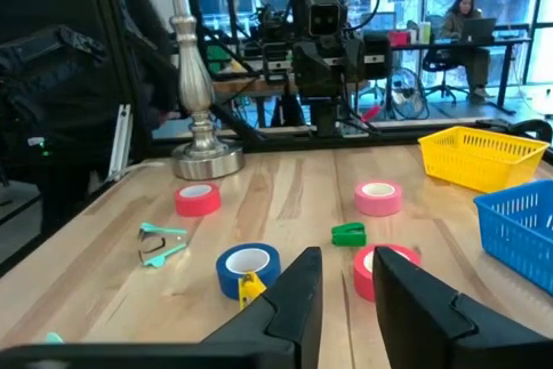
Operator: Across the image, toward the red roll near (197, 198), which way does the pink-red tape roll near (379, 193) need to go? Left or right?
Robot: Left
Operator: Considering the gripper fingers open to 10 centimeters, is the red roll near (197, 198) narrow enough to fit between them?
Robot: Yes
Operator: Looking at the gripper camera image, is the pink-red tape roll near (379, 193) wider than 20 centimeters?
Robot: No
